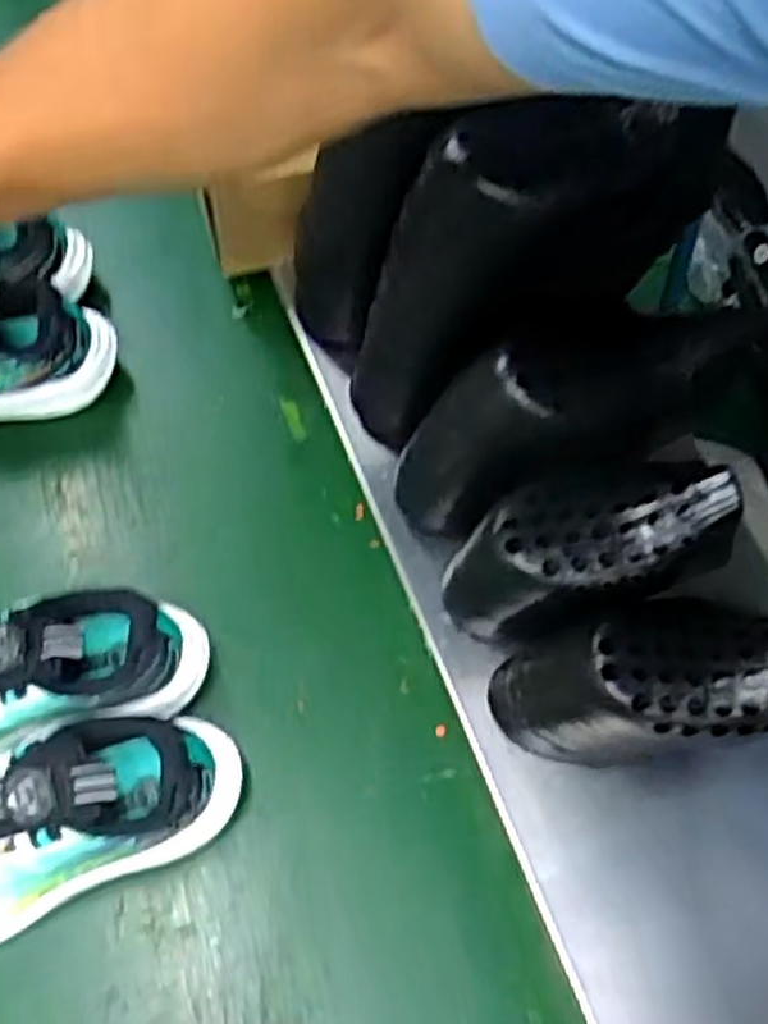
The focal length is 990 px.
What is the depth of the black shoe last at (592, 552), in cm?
56.5
